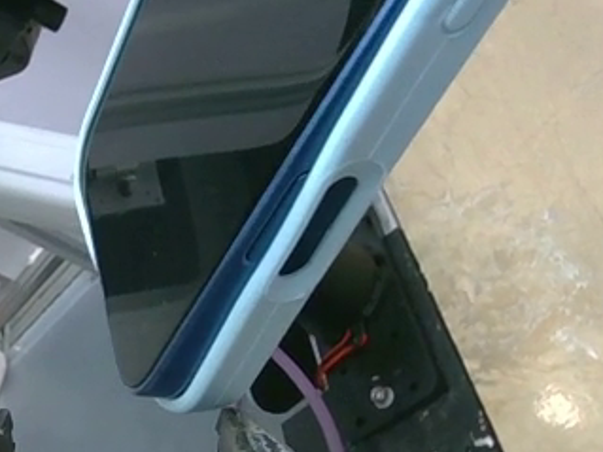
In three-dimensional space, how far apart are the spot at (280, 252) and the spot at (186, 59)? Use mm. 44 millimetres
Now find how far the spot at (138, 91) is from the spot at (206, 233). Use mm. 40 millimetres
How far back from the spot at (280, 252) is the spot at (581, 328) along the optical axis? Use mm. 336 millimetres
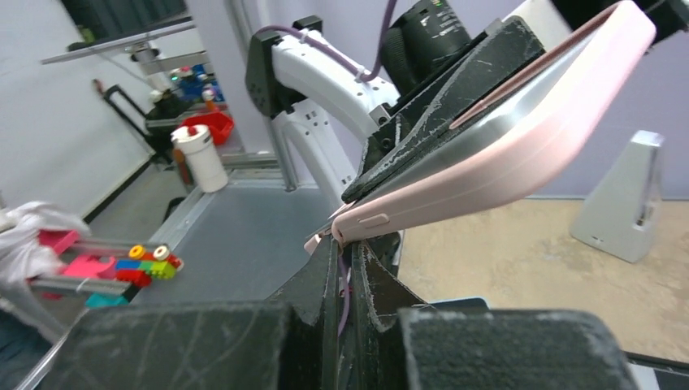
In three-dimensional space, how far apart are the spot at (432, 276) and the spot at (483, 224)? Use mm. 161 millimetres
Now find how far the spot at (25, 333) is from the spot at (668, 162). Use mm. 1407 millimetres
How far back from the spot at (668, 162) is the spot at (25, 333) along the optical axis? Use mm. 145 millimetres
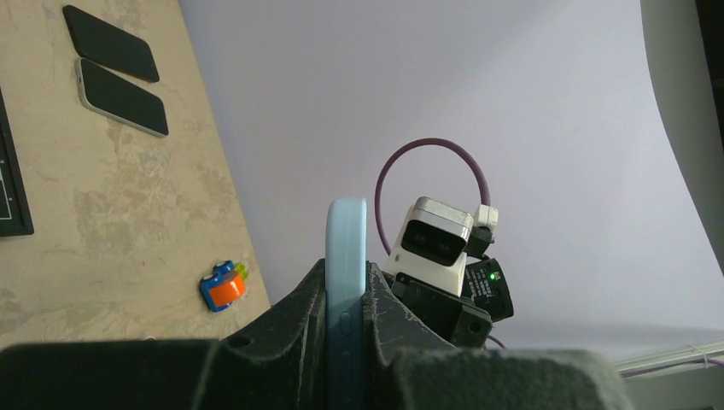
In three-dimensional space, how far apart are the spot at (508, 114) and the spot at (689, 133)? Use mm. 358 millimetres
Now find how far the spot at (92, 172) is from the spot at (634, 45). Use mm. 958 millimetres
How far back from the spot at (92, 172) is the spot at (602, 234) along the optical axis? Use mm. 308 millimetres
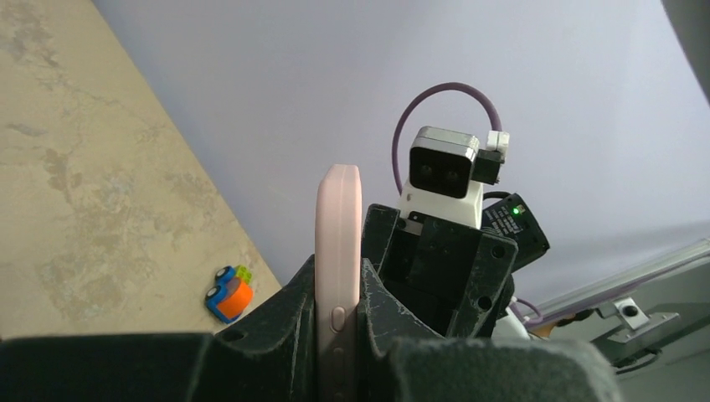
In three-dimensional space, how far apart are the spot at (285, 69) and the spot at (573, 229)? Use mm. 662 millimetres
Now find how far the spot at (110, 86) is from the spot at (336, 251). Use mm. 662 millimetres
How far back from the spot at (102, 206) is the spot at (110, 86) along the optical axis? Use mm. 116 millimetres
